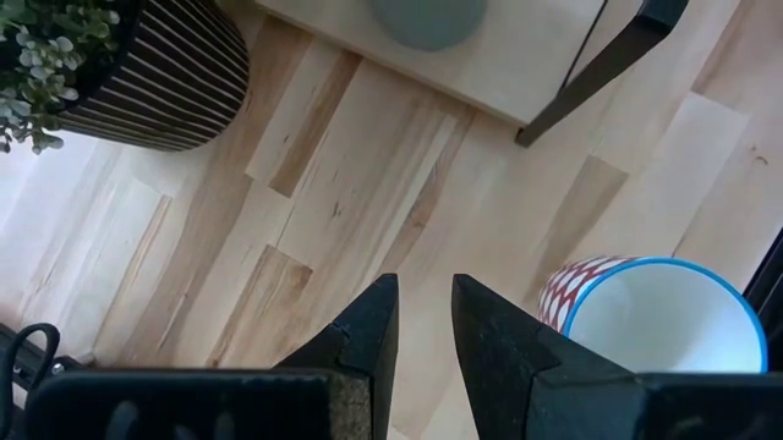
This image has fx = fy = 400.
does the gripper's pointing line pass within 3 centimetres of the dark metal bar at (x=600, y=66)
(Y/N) N
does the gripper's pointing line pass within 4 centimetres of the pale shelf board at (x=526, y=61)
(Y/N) N
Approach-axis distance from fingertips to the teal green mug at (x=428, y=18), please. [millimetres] 185 millimetres
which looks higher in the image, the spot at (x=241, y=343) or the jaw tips the jaw tips
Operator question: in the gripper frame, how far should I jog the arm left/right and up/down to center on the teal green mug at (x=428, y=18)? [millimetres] 11 millimetres right; 92 millimetres up
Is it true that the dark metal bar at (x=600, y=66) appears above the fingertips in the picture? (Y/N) Y
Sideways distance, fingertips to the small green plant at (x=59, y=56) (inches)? 6.0 inches left
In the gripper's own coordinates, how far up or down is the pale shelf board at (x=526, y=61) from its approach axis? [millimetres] 66 millimetres up
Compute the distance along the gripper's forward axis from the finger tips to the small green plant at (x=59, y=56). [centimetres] 8.5 centimetres
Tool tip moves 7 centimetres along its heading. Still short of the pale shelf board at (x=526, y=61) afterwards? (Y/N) Y
